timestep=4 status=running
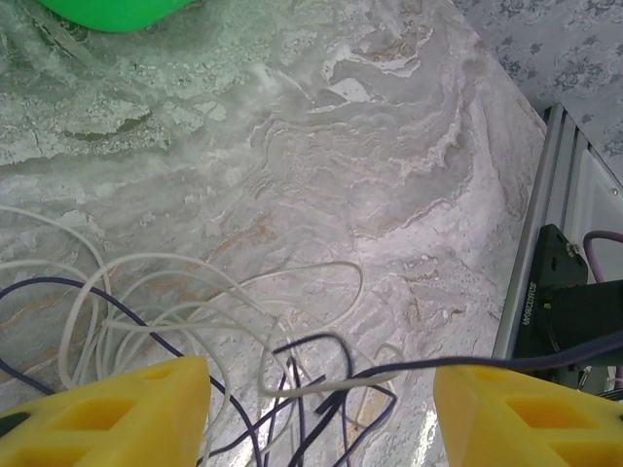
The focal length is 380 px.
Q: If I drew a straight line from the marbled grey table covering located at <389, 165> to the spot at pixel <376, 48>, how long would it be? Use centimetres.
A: roughly 10.4 cm
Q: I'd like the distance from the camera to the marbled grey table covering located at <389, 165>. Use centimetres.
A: About 27.2 cm from the camera.
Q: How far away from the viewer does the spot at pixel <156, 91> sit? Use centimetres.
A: That's 19.1 cm.
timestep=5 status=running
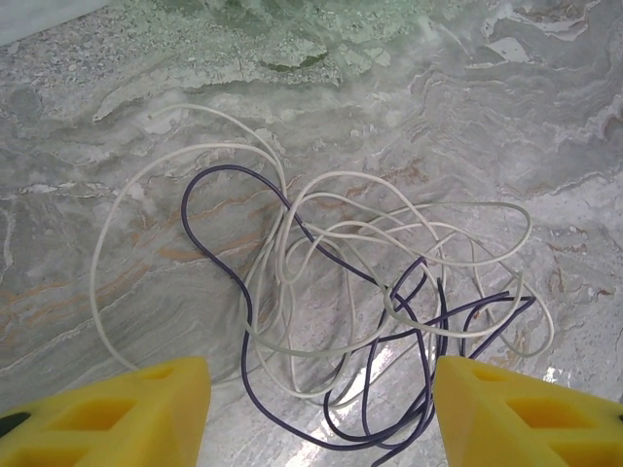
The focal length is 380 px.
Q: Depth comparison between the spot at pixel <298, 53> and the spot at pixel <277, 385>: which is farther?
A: Farther: the spot at pixel <298, 53>
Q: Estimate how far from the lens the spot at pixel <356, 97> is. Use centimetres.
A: Around 20.4 cm.
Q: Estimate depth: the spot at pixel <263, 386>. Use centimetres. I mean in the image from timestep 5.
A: Close to 15.6 cm.
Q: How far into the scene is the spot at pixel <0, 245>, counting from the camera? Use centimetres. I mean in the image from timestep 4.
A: It's about 14.0 cm away.
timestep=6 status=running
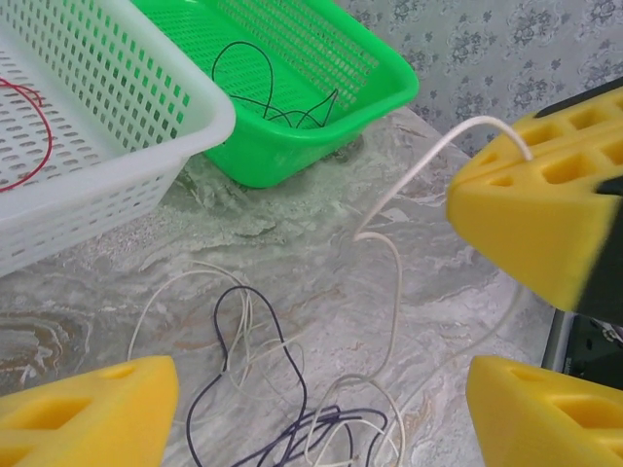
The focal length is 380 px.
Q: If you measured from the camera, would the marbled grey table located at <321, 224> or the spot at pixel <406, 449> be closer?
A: I'd say the spot at pixel <406, 449>.
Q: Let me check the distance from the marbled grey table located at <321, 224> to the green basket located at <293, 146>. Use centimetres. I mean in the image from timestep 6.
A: They're about 10.5 cm apart.
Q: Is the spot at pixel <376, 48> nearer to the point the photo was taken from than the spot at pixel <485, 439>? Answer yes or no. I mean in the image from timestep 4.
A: no
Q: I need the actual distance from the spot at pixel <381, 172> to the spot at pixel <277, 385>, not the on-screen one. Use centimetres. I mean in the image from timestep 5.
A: About 11.5 cm, straight-line.
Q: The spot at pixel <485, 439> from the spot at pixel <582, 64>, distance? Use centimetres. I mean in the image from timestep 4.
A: roughly 52.9 cm
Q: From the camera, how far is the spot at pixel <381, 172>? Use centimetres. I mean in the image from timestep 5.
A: I'd estimate 19.9 cm.
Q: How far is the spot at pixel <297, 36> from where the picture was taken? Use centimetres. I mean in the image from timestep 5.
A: Roughly 19.8 cm.
